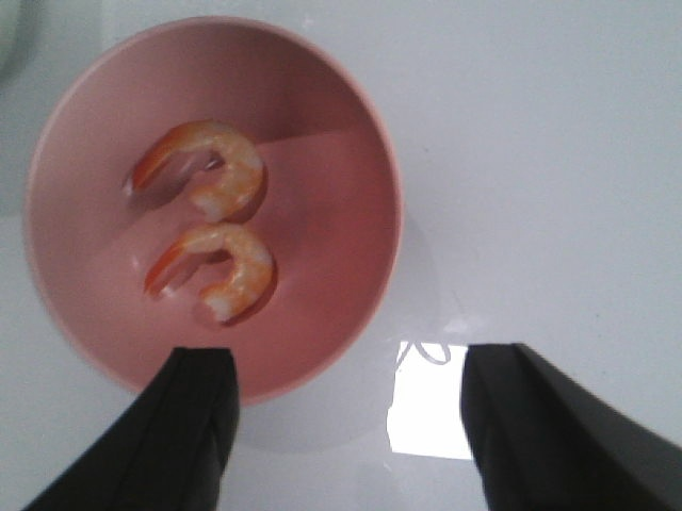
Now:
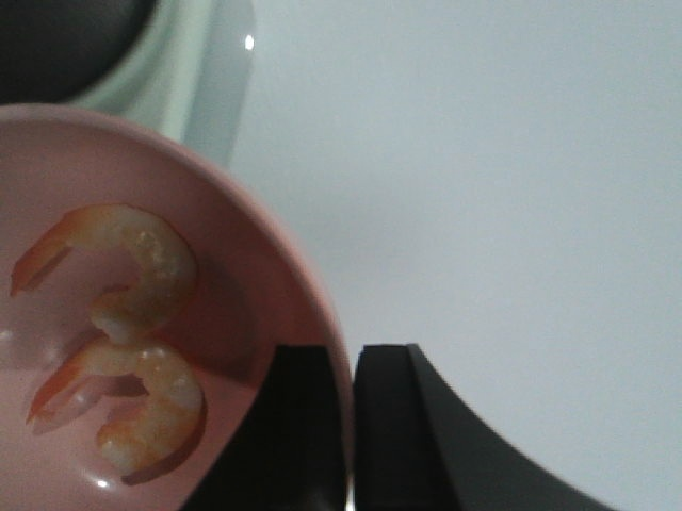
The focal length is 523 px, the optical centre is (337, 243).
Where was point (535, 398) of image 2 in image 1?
[519, 56]
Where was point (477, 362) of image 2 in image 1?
[440, 33]
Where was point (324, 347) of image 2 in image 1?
on the gripper
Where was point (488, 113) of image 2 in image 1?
out of view
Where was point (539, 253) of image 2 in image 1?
out of view
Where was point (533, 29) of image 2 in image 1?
out of view
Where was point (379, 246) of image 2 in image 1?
out of view
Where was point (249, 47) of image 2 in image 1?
out of view
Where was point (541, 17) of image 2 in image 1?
out of view
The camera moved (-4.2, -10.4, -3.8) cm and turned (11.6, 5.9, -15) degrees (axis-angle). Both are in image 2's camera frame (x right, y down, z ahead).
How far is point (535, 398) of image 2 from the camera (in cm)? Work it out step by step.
In image 1: (519, 56)
Lens distortion: small
With the camera's turn undone = (519, 56) rotated by (-11.6, -5.9, 15) degrees = (480, 214)
Disparity in y = 214 - 398 = -184 px
Pixels from centre = 214 - 243 = -29 px
Depth = (focal length × move down - pixels from centre × move ahead) / disparity = (523 × (-10.4) - (-29) × (-3.8)) / (-184) = (-5439.2 - 110.2) / (-184) = -5549.4 / (-184) = 30.2 cm
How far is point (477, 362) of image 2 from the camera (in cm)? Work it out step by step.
In image 1: (440, 33)
Lens distortion: small
With the camera's turn undone = (440, 33) rotated by (-11.6, -5.9, 15) degrees = (415, 174)
Disparity in y = 174 - 362 = -188 px
Pixels from centre = 174 - 243 = -69 px
Depth = (focal length × move down - pixels from centre × move ahead) / disparity = (523 × (-10.4) - (-69) × (-3.8)) / (-188) = (-5439.2 - 262.2) / (-188) = -5701.4 / (-188) = 30.3 cm
